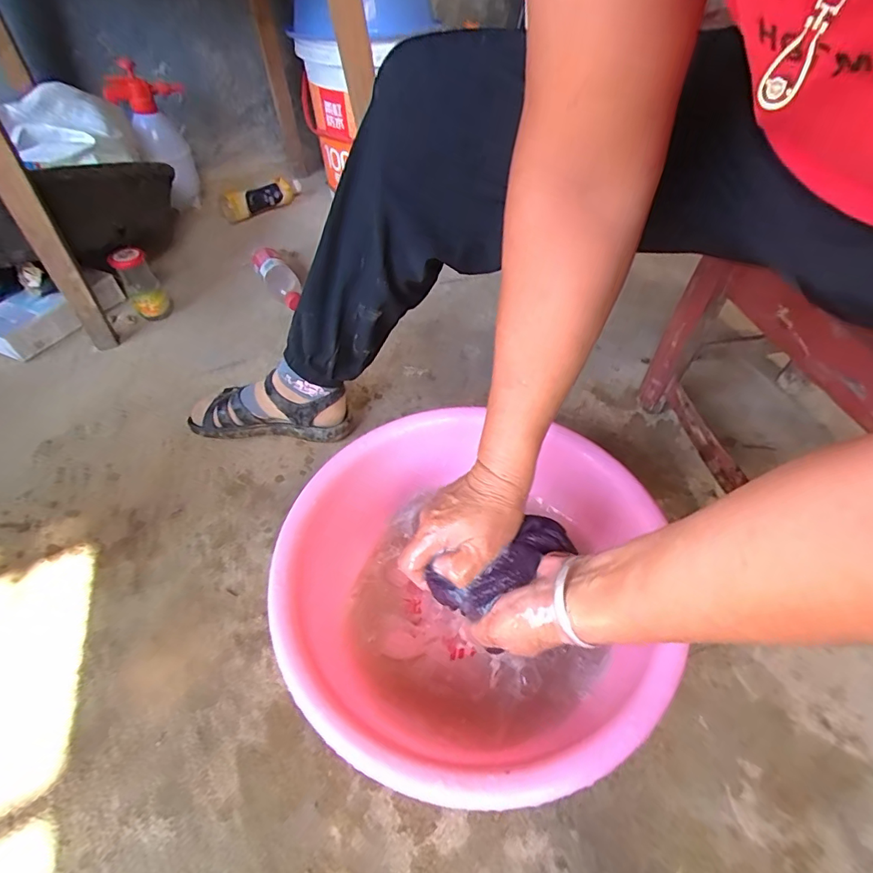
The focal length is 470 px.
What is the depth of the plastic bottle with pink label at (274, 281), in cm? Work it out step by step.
Opposite edges: (255, 251), (299, 302)
Physical span: about 13.3 cm
Span in the image = sqrt((299 - 255)^2 + (302 - 251)^2) = 67 px
Depth = focal length * physical span / span in the image = 470 * 13.3 / 67 = 93.3 cm
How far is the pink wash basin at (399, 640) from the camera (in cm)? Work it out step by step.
Opposite edges: (272, 648), (687, 648)
Physical span: about 42.0 cm
Span in the image = 687 - 272 = 415 px
Depth = focal length * physical span / span in the image = 470 * 42.0 / 415 = 47.6 cm
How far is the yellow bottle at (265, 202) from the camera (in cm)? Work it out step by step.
Opposite edges: (222, 209), (300, 188)
Physical span: about 20.9 cm
Span in the image = sqrt((300 - 222)^2 + (209 - 188)^2) = 81 px
Depth = focal length * physical span / span in the image = 470 * 20.9 / 81 = 121.3 cm
